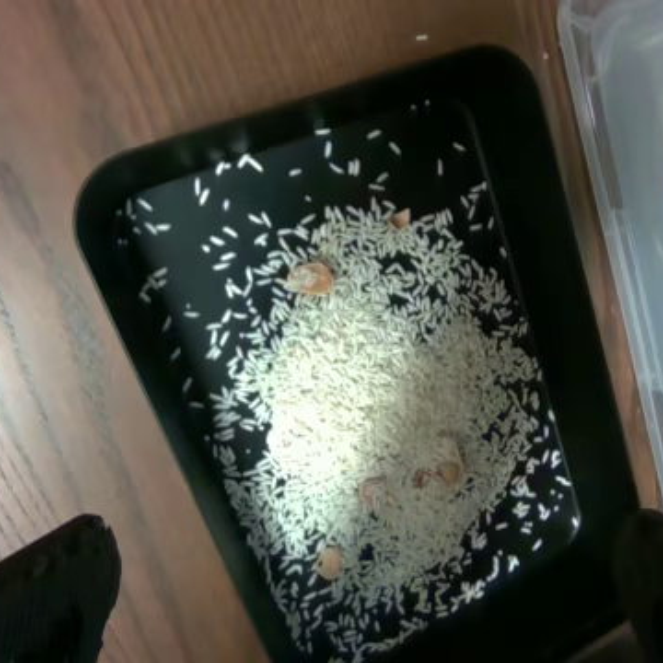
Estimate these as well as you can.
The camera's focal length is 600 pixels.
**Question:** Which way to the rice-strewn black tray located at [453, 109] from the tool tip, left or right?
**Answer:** right

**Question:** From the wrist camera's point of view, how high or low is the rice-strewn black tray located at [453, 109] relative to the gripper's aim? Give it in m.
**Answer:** 0.043 up

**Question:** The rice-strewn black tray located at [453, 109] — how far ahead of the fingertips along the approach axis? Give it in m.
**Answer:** 0.224

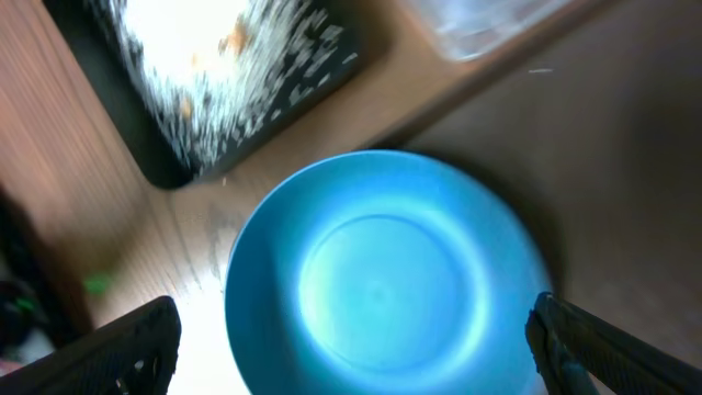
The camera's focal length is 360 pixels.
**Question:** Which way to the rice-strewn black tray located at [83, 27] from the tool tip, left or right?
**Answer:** left

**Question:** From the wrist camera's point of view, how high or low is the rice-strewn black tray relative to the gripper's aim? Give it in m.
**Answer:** 0.077 up

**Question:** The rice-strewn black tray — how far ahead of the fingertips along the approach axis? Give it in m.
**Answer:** 0.271

